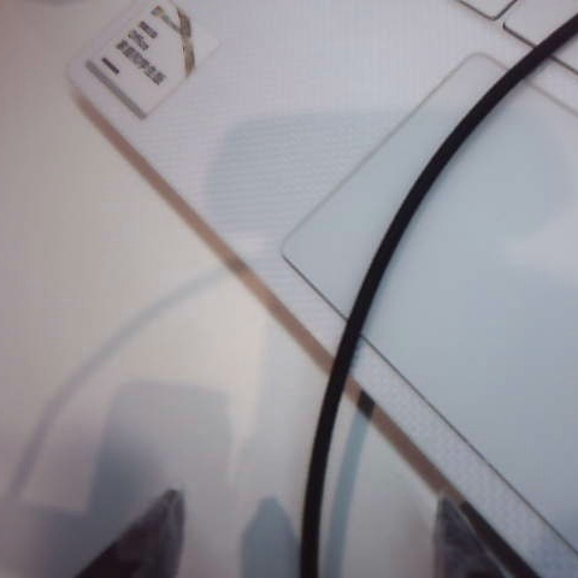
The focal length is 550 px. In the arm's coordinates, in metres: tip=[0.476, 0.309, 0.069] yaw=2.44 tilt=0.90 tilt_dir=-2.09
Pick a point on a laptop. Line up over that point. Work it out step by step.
Laptop: pixel (548, 348)
Going straight down, the gripper lands at: (339, 496)
Error right in the image ~ 0.044 m
Error up in the image ~ 0.028 m
Image right, in the arm's axes = (cos(yaw), sin(yaw)) = (cos(2.44), sin(2.44)) = (-0.764, 0.645)
Image up, in the arm's axes = (-sin(yaw), cos(yaw)) = (-0.645, -0.764)
Move = error right * image right + error up * image up = 0.044 * (-0.764, 0.645) + 0.028 * (-0.645, -0.764) = (-0.052, 0.007) m
New position = tip + move = (0.476, 0.309) + (-0.052, 0.007) = (0.424, 0.316) m
Length of the move = sqrt((-0.052)**2 + 0.007**2) = 0.052 m
Lined up before moving (within 0.02 m)? 0.052 >= 0.02, so no
